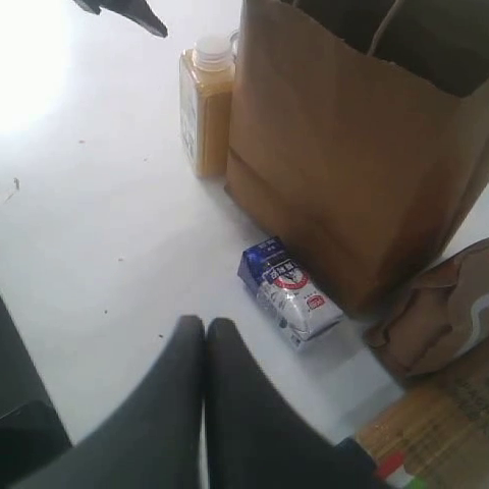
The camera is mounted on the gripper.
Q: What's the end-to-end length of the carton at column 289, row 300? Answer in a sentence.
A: Tip to tip, the carton at column 289, row 300 measures about 10.6 cm.
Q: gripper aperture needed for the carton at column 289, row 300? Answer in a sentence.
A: The width of the carton at column 289, row 300 is 5.2 cm.
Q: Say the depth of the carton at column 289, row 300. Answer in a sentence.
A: The depth at the carton at column 289, row 300 is 45.7 cm.
